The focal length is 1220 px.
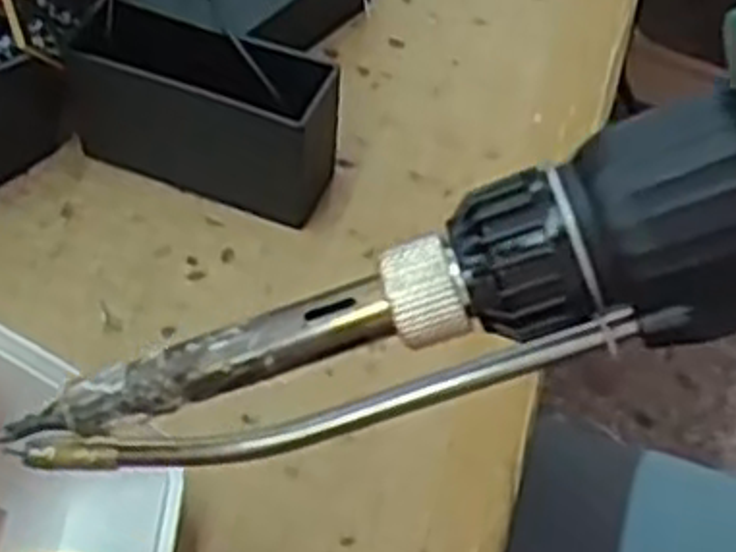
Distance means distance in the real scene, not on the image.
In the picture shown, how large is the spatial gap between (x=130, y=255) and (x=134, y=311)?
0.51 inches

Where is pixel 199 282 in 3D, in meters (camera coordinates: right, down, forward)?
(-0.031, 0.001, 0.224)

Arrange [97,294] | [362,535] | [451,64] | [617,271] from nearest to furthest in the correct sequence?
1. [617,271]
2. [362,535]
3. [97,294]
4. [451,64]

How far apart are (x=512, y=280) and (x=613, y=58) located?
0.14 m

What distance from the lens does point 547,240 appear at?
0.14m

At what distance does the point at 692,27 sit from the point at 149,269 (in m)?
1.43

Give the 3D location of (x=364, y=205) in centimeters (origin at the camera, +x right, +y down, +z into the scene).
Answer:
(-0.1, -1.4, 23.6)

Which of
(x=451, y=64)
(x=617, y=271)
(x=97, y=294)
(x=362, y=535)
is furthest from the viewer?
(x=451, y=64)

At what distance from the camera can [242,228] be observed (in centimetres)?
23.1

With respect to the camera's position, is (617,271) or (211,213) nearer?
(617,271)

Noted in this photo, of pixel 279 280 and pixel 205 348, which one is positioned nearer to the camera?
pixel 205 348

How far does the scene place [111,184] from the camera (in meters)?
0.24

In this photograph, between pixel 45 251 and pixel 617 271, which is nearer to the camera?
pixel 617 271

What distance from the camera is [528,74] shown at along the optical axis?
0.26m

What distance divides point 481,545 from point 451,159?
8.2cm

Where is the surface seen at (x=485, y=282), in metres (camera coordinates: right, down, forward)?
(0.013, 0.001, 0.139)

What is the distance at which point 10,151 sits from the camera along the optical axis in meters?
0.23

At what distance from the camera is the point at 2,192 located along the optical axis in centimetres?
23.4

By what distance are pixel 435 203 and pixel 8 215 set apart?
0.08m

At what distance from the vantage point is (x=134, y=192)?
236 millimetres

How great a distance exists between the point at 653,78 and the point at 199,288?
1.03 meters

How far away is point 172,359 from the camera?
0.15 metres

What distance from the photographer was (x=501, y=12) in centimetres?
26.8
